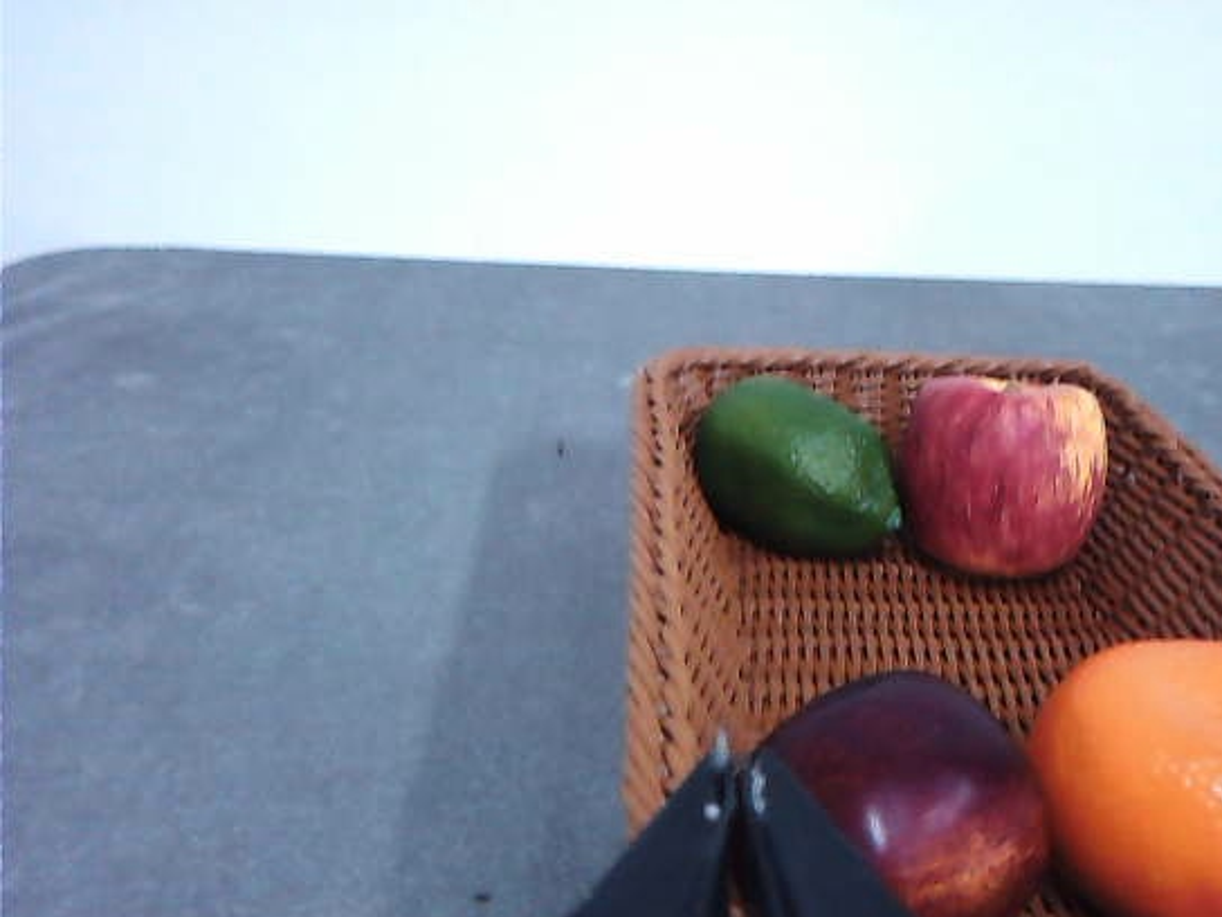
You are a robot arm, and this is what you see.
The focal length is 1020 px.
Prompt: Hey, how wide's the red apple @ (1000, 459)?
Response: 2.7 in.

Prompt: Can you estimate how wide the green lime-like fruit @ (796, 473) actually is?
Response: 3.2 in.

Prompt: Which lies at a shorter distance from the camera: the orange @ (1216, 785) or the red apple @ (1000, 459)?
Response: The orange.

